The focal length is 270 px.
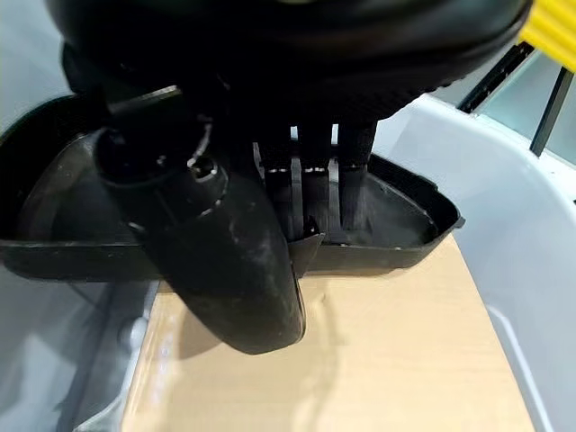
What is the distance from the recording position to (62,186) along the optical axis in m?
0.174

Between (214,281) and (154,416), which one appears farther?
(154,416)

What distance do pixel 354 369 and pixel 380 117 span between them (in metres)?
0.149

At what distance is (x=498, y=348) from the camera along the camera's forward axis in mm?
200

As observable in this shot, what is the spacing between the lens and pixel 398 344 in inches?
7.30

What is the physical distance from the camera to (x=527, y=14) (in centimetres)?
5.3

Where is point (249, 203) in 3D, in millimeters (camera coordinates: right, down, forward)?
(-9, -5, 63)

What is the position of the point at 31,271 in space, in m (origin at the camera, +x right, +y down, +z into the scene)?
(-0.115, 0.021, 0.122)

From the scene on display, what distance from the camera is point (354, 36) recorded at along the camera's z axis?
0.044 metres

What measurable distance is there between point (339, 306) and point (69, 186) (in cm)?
19.4

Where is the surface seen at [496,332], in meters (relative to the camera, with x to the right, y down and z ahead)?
(0.156, 0.080, 0.201)

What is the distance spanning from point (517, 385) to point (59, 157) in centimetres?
34.7

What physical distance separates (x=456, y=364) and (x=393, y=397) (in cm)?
5.9

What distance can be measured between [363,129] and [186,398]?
14.2 cm

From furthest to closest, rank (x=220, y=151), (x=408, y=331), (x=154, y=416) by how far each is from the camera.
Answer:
(x=408, y=331) → (x=154, y=416) → (x=220, y=151)

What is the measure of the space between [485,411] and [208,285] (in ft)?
0.687

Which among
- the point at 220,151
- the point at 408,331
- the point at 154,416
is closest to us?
the point at 220,151

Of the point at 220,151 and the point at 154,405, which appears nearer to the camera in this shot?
the point at 220,151

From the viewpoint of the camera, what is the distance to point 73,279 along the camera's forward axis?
13.1 centimetres

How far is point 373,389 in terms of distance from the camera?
16.1cm

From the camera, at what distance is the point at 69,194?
17.1 cm

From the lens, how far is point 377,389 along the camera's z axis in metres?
0.163
